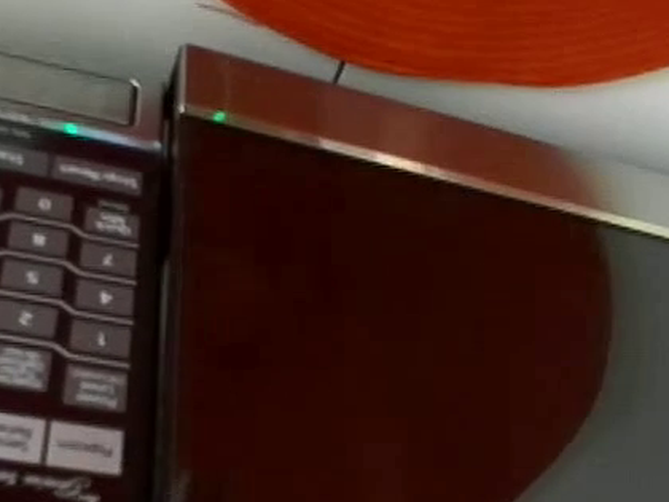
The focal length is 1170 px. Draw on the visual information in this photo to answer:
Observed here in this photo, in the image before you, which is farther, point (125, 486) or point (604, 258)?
point (604, 258)

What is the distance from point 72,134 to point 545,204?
17.5cm

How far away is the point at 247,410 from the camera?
313 mm

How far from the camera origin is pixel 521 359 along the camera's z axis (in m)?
0.372

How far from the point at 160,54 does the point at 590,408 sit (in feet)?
0.698

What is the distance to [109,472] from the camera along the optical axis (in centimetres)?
29.0

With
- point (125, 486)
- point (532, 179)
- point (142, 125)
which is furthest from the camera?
point (532, 179)

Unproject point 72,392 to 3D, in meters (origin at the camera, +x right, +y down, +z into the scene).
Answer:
(-0.069, 0.037, 0.305)

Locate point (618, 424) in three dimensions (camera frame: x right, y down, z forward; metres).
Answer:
(0.090, 0.055, 0.366)

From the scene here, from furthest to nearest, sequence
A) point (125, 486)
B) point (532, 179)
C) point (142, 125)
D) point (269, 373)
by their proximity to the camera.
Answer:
point (532, 179) → point (142, 125) → point (269, 373) → point (125, 486)

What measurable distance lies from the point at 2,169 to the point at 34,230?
0.029m

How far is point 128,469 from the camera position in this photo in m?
0.292

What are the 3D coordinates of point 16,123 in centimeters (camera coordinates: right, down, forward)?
(-10.2, -4.0, 38.3)

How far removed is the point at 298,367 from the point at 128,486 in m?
0.066

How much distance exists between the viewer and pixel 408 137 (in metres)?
0.442

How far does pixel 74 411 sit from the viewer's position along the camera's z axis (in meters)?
0.300

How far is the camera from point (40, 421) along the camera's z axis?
294 mm

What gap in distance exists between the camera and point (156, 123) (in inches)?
16.00

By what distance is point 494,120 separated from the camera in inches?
19.31

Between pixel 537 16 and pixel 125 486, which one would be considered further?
pixel 537 16

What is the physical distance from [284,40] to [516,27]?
0.291 feet

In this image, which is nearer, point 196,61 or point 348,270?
point 348,270

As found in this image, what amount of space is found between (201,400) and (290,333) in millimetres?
42
